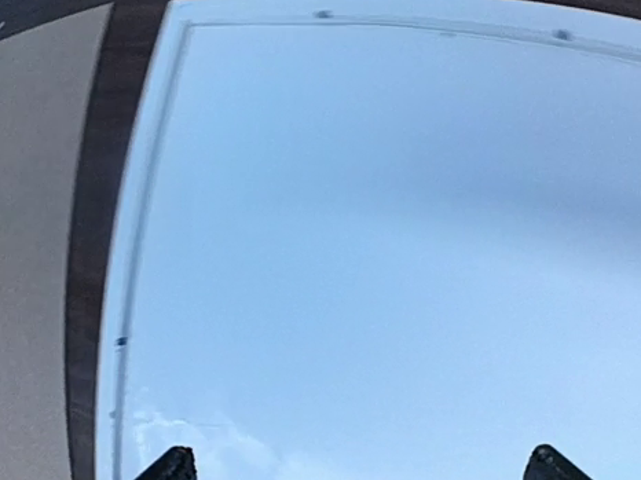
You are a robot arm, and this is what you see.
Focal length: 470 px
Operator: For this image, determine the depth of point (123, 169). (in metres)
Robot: roughly 0.260 metres
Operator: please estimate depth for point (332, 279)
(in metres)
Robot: roughly 0.206 metres
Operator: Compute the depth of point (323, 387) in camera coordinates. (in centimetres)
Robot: roughly 20.6 centimetres
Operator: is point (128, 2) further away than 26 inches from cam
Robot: no
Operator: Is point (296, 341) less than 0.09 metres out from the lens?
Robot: no
